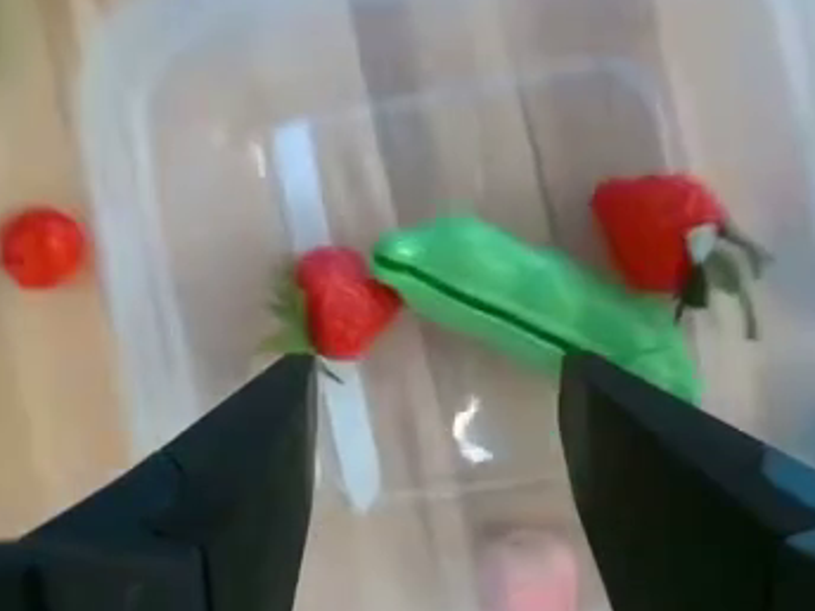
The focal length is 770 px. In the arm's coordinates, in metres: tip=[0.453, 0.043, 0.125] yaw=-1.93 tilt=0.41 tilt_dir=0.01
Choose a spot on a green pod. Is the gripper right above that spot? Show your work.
Green pod: pixel (527, 306)
Spot straight below the gripper: (469, 331)
Offset right in the picture ≈ 0.015 m
Offset up in the picture ≈ 0.007 m
Picture right, in the arm's axes = (cos(yaw), sin(yaw)) = (cos(-1.93), sin(-1.93)) = (-0.352, -0.936)
Picture up, in the arm's axes = (-sin(yaw), cos(yaw)) = (0.936, -0.352)
Move = offset right × picture right + offset up × picture up = 0.015 × (-0.352, -0.936) + 0.007 × (0.936, -0.352) = (0.001, -0.017) m
New position = tip + move = (0.453, 0.043) + (0.001, -0.017) = (0.454, 0.026) m
Length of the move = √(0.001² + (-0.017)²) = 0.017 m
Lined up (within 0.02 m)? 0.017 < 0.02, so yes
